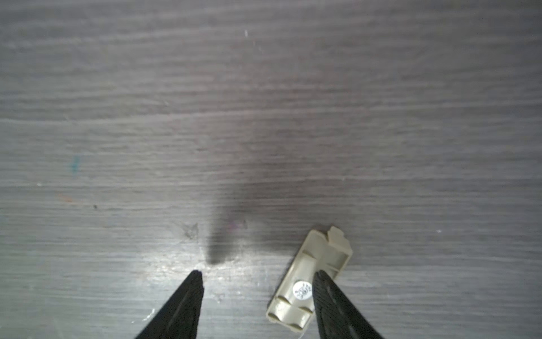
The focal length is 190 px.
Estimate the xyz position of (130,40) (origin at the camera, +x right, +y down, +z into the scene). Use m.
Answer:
(-0.058, -0.056, 0.087)

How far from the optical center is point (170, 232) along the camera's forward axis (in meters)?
0.105

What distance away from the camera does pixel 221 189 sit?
0.323ft

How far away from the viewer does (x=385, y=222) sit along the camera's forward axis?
9.7cm

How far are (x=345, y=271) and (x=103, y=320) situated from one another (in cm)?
15.3

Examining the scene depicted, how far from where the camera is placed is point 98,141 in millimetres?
97

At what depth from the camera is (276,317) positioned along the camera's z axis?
11.2 centimetres

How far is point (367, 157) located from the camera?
9.1 centimetres

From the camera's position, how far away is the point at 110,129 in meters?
0.096

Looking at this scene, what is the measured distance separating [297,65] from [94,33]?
94 millimetres

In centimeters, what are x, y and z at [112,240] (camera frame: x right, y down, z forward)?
(-8.3, 3.7, 10.9)

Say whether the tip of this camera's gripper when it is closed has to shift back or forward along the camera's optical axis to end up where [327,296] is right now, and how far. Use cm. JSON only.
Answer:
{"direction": "back", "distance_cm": 2.0}

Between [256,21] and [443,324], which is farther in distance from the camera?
[443,324]

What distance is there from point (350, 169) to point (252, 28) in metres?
0.075

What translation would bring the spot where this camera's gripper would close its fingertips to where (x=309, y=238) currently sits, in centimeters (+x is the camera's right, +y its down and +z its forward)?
(2.8, -1.8, 0.6)

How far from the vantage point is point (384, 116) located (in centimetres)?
8.7

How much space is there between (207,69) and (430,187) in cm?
11.8

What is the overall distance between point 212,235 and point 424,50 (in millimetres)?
128

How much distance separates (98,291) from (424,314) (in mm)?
192

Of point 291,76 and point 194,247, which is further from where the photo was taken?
point 194,247

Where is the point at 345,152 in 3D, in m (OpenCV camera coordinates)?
(0.042, -0.009, 0.091)

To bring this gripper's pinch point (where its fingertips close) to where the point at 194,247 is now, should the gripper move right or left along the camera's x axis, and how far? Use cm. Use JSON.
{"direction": "left", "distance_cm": 3.4}

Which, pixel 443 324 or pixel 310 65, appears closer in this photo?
pixel 310 65

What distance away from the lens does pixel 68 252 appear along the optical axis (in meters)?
0.112

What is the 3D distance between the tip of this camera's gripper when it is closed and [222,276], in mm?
25
